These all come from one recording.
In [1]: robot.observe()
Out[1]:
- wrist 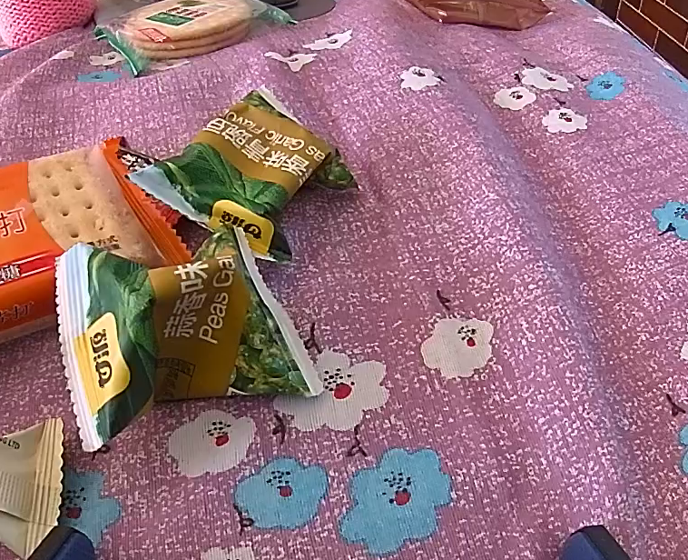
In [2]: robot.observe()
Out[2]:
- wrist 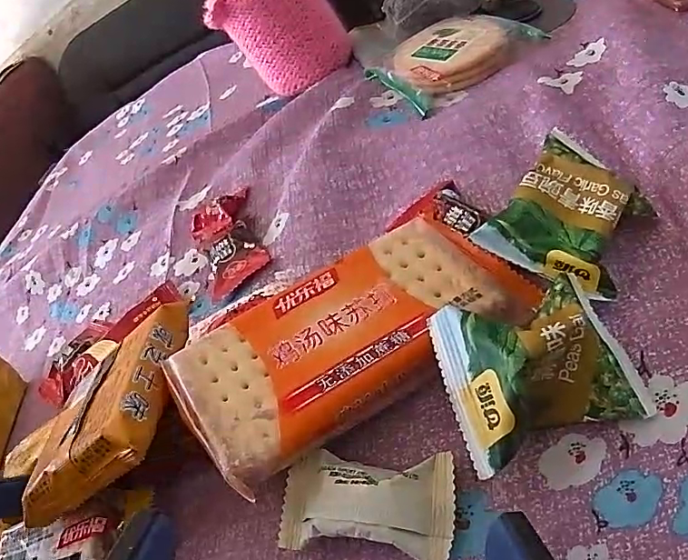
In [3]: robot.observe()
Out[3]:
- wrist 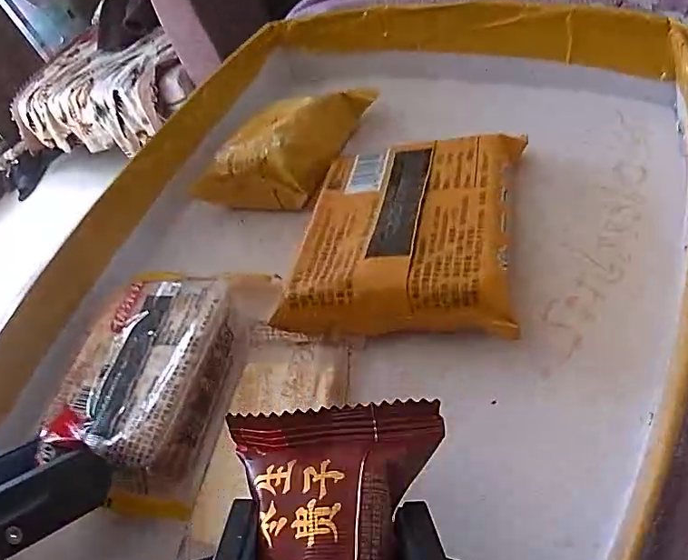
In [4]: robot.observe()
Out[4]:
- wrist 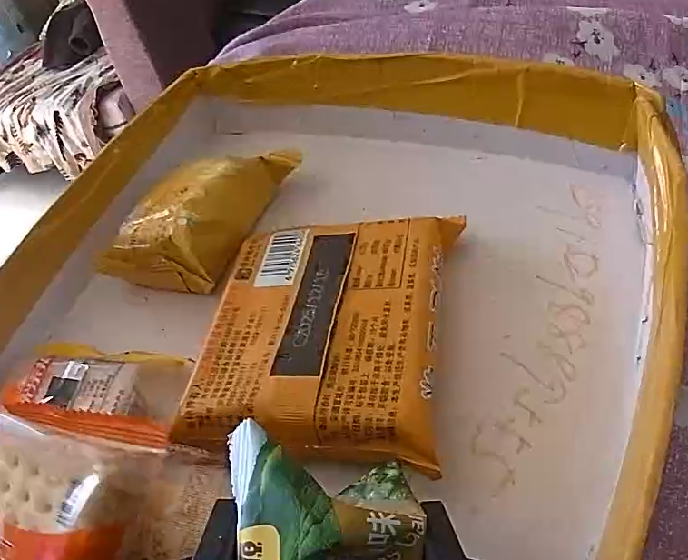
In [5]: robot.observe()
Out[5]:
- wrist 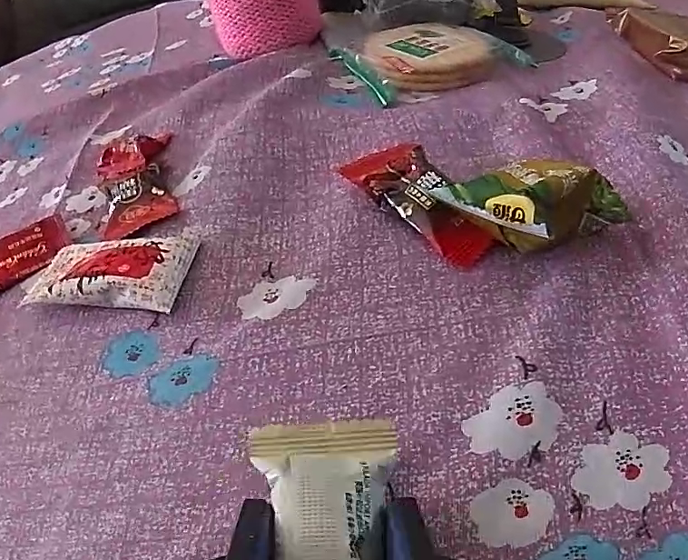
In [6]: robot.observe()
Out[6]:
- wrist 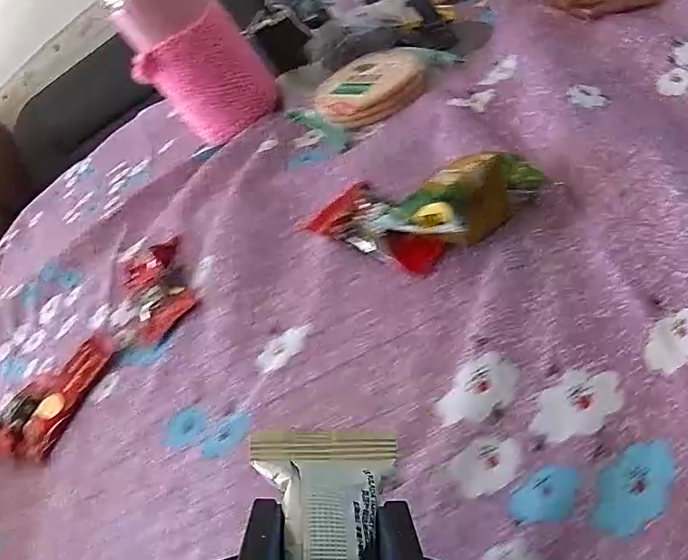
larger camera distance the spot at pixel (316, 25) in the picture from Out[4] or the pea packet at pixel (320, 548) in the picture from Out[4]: the spot at pixel (316, 25) in the picture from Out[4]
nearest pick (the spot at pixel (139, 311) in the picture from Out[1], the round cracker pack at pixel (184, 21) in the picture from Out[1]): the spot at pixel (139, 311) in the picture from Out[1]
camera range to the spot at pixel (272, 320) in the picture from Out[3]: 18.5 cm
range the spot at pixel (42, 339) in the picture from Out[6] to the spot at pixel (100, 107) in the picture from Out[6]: 135.0 cm
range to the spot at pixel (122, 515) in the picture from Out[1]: 10.9 cm
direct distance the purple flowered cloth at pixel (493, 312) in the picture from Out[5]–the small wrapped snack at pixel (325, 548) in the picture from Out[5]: 9.4 cm
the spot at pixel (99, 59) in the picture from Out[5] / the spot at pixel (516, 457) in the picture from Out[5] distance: 55.6 cm
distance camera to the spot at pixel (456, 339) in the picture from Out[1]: 14.2 cm
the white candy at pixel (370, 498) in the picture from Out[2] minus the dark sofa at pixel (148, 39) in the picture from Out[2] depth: -131.8 cm
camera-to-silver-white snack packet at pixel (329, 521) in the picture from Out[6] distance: 10.5 cm
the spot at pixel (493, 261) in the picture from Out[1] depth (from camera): 15.8 cm
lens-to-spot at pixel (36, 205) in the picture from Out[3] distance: 230.7 cm
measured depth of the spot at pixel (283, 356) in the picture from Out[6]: 22.3 cm
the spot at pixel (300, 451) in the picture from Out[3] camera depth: 11.7 cm
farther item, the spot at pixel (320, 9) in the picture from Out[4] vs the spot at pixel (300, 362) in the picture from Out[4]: the spot at pixel (320, 9) in the picture from Out[4]
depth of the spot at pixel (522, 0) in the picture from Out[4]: 33.6 cm
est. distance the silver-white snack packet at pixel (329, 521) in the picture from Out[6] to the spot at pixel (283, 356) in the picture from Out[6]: 12.1 cm
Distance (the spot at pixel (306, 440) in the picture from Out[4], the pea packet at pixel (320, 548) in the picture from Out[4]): 5.3 cm
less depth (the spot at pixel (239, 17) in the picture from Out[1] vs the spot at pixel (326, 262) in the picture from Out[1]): the spot at pixel (326, 262) in the picture from Out[1]
